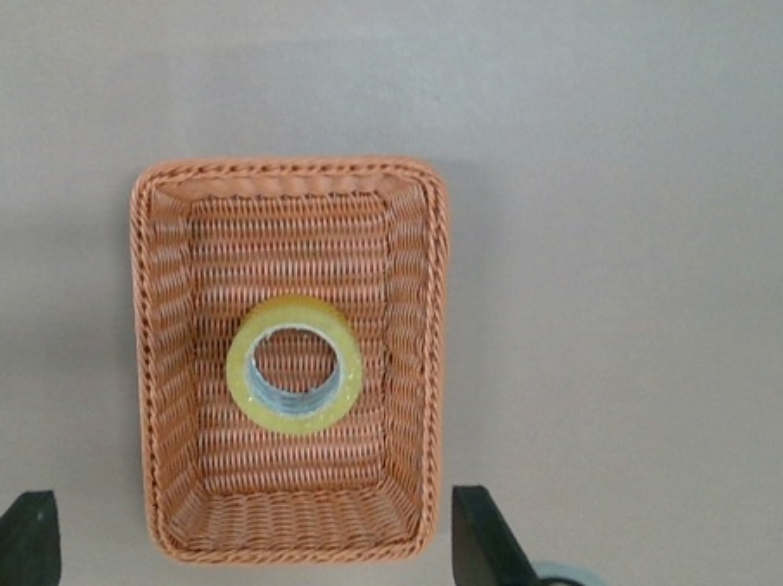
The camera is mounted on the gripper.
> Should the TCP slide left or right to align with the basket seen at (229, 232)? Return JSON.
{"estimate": "left"}
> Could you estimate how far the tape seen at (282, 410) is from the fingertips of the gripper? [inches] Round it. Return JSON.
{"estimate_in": 16}
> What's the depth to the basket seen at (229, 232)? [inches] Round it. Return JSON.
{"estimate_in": 23}
